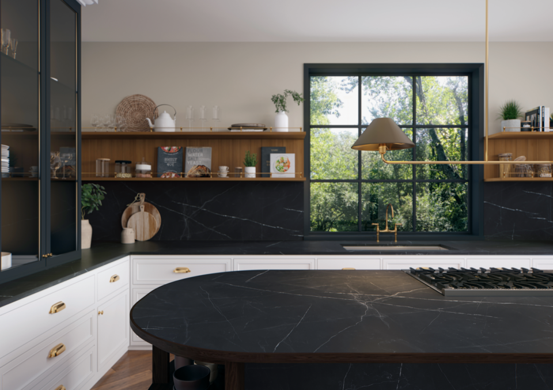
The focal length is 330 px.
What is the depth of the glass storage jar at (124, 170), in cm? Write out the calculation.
Edges: (123, 160), (123, 177)
Physical size ≈ 16.3 cm
Size in pixels = 177 - 160 = 17 px
Depth = focal length × physical size / size in pixels = 330 × 16.3 / 17 = 316.4 cm
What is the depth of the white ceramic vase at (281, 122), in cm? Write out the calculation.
Edges: (280, 111), (280, 131)
Physical size ≈ 19.1 cm
Size in pixels = 131 - 111 = 20 px
Depth = focal length × physical size / size in pixels = 330 × 19.1 / 20 = 315.2 cm
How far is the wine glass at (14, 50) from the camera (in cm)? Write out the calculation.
Edges: (15, 38), (13, 58)
Physical size ≈ 10.5 cm
Size in pixels = √((15 - 13)² + (58 - 38)²) = 20 px
Depth = focal length × physical size / size in pixels = 330 × 10.5 / 20 = 173.2 cm
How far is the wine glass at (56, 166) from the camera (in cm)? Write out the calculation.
Edges: (55, 151), (56, 177)
Physical size ≈ 16.5 cm
Size in pixels = √((56 - 55)² + (177 - 151)²) = 26 px
Depth = focal length × physical size / size in pixels = 330 × 16.5 / 26 = 209.4 cm
